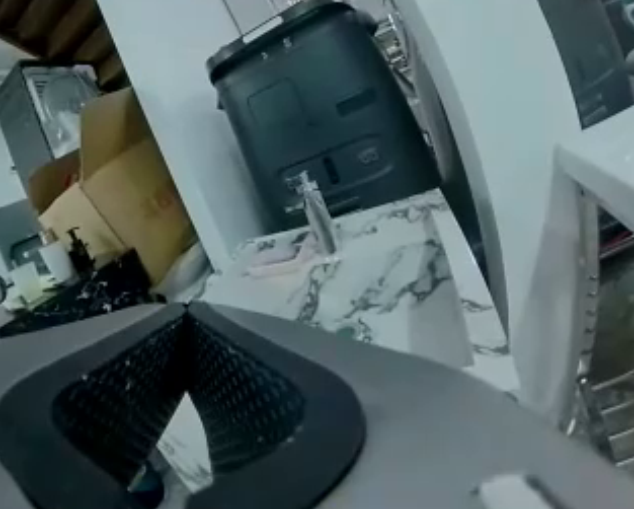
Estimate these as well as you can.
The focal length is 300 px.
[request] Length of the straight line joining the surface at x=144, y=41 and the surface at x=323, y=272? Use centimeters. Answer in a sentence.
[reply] I get 95.2 cm.
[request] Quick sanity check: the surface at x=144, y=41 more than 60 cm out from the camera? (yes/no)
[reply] Yes.
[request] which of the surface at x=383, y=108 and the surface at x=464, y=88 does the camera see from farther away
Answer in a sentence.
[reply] The surface at x=383, y=108 lies farther out.
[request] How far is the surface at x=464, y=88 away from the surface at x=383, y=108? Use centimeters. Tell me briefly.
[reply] Just about 36.0 cm.
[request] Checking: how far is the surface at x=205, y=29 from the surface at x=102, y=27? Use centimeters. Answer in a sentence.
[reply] They're about 113.7 cm apart.
